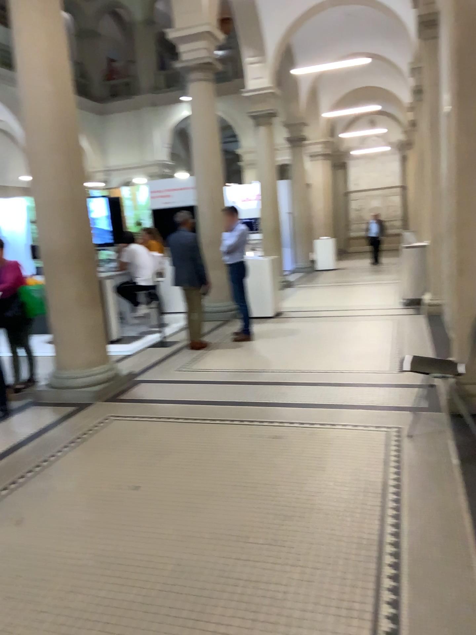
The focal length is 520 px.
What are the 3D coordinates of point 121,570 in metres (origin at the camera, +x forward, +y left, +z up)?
(2.41, 0.54, -1.17)

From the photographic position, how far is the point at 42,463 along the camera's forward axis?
3.62 metres

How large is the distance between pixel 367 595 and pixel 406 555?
32 centimetres

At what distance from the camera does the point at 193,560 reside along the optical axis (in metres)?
2.43

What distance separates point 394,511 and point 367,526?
0.66 ft

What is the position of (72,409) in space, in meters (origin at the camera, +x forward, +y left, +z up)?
(4.70, 1.49, -0.84)

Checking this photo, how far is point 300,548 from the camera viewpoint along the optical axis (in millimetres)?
2451

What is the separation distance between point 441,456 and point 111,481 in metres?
2.06

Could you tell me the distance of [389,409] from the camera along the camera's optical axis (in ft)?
13.7

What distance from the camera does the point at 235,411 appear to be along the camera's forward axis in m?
4.41

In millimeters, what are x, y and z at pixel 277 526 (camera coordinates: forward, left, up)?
(2650, -195, -1061)

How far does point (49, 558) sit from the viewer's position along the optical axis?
100 inches

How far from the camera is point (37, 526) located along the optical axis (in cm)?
285

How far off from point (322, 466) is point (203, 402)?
1.67 metres

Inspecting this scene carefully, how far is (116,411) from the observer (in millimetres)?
4555

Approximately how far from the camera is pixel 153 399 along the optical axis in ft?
15.9

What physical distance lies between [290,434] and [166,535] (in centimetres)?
142
